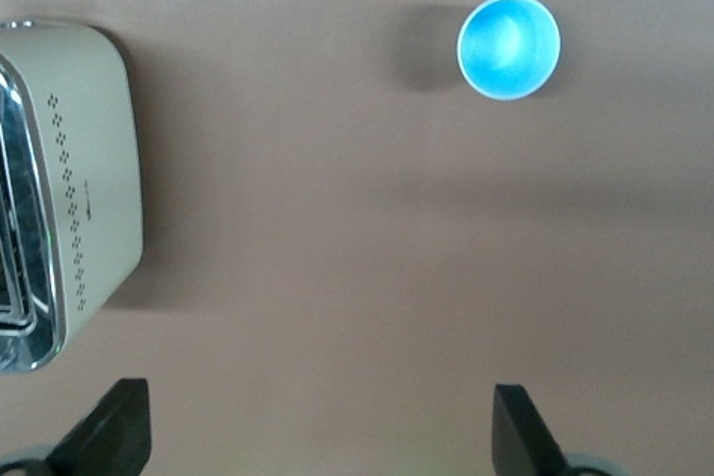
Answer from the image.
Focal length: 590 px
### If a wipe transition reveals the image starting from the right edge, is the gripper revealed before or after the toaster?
before

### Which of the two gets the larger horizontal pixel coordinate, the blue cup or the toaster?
the blue cup

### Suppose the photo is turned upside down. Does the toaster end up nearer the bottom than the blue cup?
no

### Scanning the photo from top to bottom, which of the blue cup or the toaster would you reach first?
the blue cup

